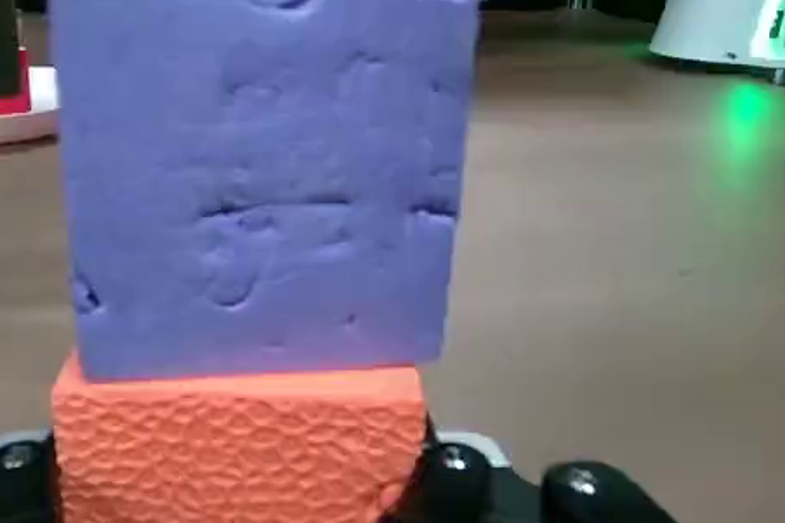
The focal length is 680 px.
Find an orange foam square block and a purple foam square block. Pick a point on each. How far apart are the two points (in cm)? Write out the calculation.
Orange foam square block: pixel (238, 475), depth ≈ 10.1 cm
Purple foam square block: pixel (264, 171), depth ≈ 9.2 cm
Difference across the image ≈ 4.6 cm
Depth difference = 10.1 - 9.2 = 0.9 cm
Total distance = sqrt(difference across the image^2 + depth difference^2) = sqrt(4.6^2 + 0.9^2) = 4.7 cm
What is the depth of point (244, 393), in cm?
9.8
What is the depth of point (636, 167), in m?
0.403
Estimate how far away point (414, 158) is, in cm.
9.4
